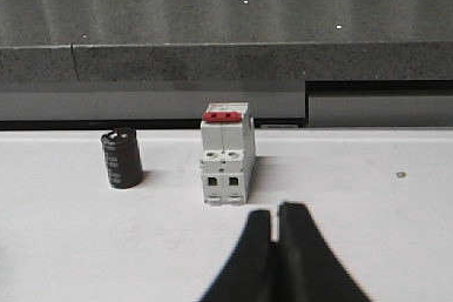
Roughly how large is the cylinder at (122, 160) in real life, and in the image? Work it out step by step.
Real size ≈ 5.2 cm
Opposite edges: (117, 130), (128, 187)
Apparent size = √((128 - 117)² + (187 - 130)²) = 58 px
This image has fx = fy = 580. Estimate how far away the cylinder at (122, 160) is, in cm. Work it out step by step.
Distance from the camera = focal length × real size / apparent size = 580 × 5.2 / 58 = 52.0 cm
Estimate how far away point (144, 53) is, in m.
0.573
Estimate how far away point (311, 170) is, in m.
0.526
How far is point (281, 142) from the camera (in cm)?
57.7
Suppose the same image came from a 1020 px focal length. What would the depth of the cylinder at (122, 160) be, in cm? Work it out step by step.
Distance from the camera = focal length × real size / apparent size = 1020 × 5.2 / 58 = 91.4 cm
